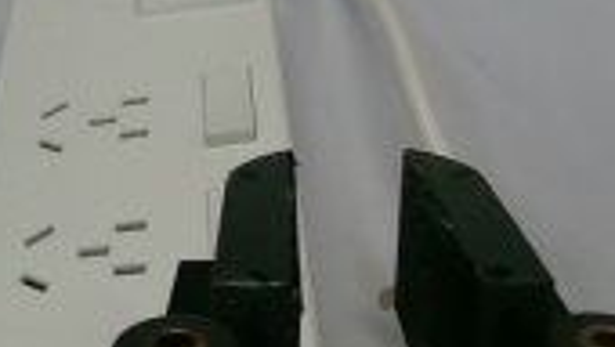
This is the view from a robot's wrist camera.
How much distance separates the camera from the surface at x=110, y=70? 22.9 cm
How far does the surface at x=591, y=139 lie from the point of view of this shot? 23.4 cm
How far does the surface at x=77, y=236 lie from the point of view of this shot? 19.1 cm
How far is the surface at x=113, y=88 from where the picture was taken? 22.3 cm
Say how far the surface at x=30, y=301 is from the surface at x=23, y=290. 0.4 cm
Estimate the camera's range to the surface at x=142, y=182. 20.1 cm
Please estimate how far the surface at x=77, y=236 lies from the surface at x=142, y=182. 2.2 cm
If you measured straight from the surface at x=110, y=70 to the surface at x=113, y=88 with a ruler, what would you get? 0.8 cm
